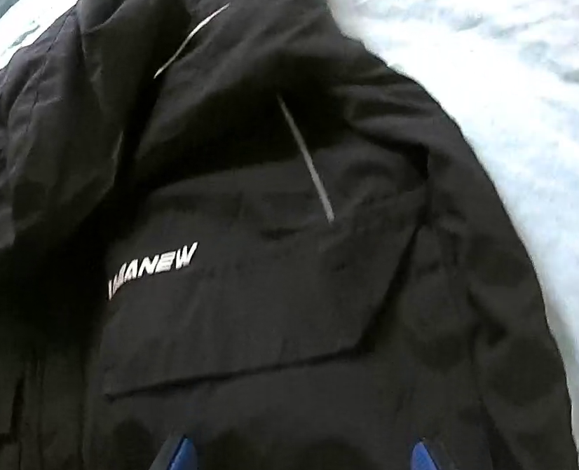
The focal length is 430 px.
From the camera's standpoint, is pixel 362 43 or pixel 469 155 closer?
pixel 469 155

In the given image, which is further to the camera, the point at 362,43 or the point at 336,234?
the point at 362,43

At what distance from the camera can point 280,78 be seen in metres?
0.22

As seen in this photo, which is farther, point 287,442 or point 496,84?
point 496,84

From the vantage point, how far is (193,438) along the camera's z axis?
0.17 m

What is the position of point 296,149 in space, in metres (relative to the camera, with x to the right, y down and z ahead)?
(0.003, -0.043, 0.213)

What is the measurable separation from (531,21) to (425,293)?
0.18m

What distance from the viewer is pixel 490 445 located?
0.13 metres

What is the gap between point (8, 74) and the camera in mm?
300

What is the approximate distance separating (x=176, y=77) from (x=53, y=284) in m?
0.16

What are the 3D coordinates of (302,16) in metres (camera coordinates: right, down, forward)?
(0.006, -0.128, 0.228)

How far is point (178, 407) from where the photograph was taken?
179mm

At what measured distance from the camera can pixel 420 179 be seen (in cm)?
17.5

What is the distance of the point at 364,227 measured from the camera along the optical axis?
0.18 m

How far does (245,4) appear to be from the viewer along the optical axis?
0.25 metres

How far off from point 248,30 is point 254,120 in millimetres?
60

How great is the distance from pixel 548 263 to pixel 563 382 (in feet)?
0.17
